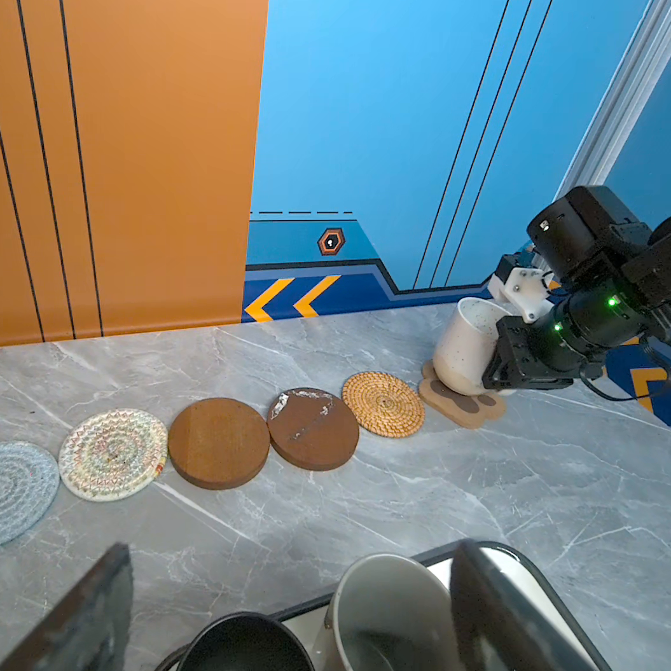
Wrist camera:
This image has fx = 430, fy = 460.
Work out how much the end effector should move sideways and vertically to point at the black cup seen at (247, 667). Give it in inches.
Answer:
1.2 to the left and 9.4 down
How far forward is the black cup seen at (247, 667), measured from the fingertips along where the gripper points? Give it in inches. Leave out the unit.
Answer:
4.0
